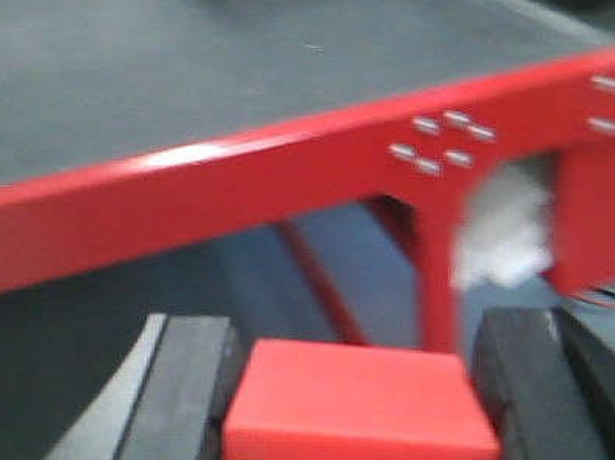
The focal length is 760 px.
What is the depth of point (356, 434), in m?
0.094
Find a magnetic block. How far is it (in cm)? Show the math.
Pixel: (360, 443)
Edge pixels: (223, 446), (498, 446)
Apparent size = 498 - 223 = 275 px
Real size ≈ 3.4 cm
Distance = focal length · real size / apparent size = 760 · 3.4 / 275 = 9.4 cm
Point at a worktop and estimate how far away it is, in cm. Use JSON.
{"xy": [85, 42], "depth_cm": 107.7}
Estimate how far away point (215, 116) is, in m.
0.826
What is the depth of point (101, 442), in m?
0.086
